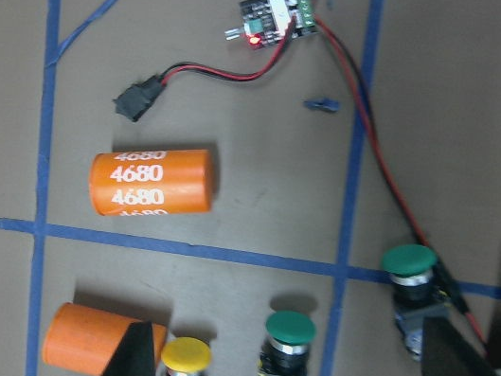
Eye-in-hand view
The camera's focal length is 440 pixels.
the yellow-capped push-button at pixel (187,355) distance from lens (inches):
13
